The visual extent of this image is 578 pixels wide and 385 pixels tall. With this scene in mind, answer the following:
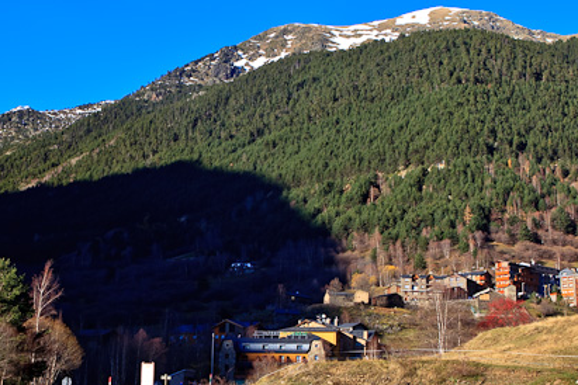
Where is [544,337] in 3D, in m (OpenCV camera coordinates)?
(21.39, 12.38, 68.43)

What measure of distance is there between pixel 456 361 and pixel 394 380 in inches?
174

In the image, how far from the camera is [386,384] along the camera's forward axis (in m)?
48.9

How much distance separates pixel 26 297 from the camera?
59.7 metres

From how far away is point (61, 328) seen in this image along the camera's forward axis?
2994 inches

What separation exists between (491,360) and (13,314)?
119 feet

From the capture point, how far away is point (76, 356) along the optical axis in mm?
74425

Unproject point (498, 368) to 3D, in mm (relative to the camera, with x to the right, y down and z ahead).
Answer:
(12378, 10616, 48059)

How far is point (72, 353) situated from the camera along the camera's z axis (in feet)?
242

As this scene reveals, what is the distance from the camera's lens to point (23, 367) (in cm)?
5648

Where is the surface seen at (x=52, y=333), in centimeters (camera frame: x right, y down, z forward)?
(-2193, 1319, 6903)

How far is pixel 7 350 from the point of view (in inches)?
2085

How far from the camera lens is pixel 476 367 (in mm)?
49214

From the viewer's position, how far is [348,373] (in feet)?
170
